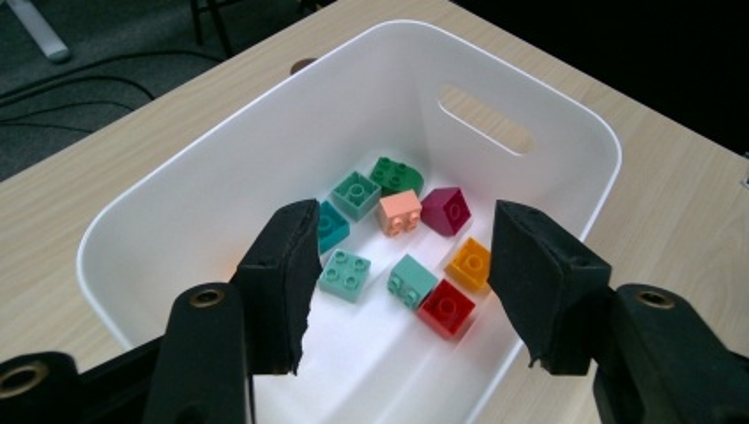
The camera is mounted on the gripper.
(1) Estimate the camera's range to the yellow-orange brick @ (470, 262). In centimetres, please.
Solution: 31.0 centimetres or so.
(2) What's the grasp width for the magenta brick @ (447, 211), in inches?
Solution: Probably around 1.6 inches.
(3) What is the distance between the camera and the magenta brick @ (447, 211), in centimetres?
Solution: Approximately 32.6 centimetres.
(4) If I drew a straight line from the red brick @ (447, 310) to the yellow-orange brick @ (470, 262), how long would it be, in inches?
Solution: Just about 1.7 inches.
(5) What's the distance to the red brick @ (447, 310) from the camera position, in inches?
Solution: 11.5 inches, roughly.
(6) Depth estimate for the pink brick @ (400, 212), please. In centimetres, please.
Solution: The camera is 31.5 centimetres from the pink brick @ (400, 212).
